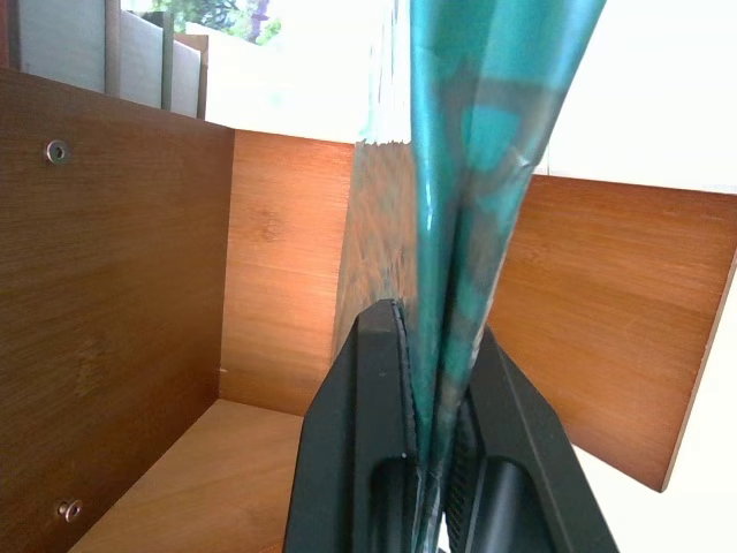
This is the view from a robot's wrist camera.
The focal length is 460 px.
Less than 100 mm between the lens and the spot at pixel column 717, row 297?
[A] Yes [B] No
[B]
In three-dimensional space, how far apart are the spot at pixel column 592, row 283 and the spot at pixel column 716, row 320?
[A] 40 mm [B] 64 mm
[B]
Estimate how far from the lens the spot at pixel column 592, row 283 is.
[A] 98 mm [B] 162 mm [C] 445 mm [D] 269 mm
[D]
The spot at pixel column 716, row 320 and the spot at pixel column 461, row 239: which one is nearer to the camera?
[A] the spot at pixel column 716, row 320 [B] the spot at pixel column 461, row 239
[B]
The spot at pixel column 461, row 239 is how far from the spot at pixel column 717, row 297?
[A] 138 mm [B] 222 mm
[B]
